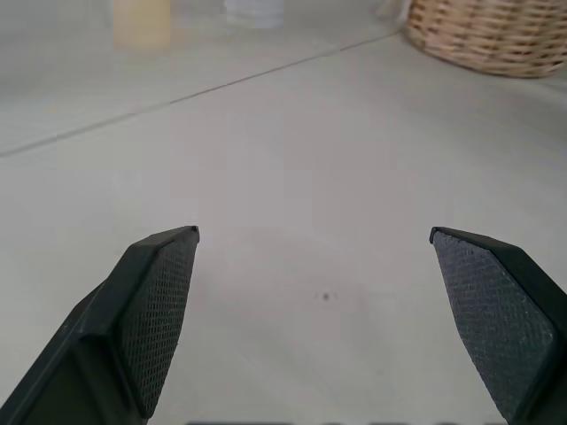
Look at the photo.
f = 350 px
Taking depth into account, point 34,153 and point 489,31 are 41cm apart.
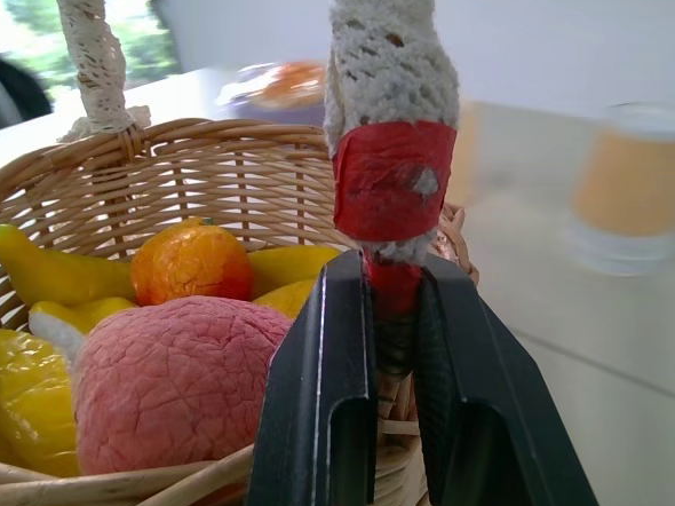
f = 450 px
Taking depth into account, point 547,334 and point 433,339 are 22cm apart.
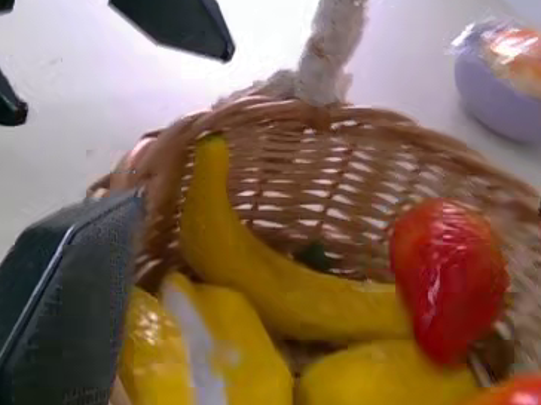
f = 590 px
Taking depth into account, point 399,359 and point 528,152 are 33cm apart.
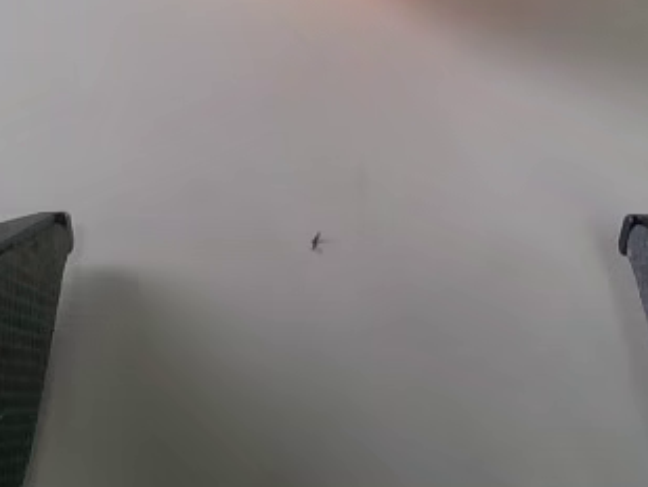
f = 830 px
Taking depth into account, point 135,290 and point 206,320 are 1cm apart.
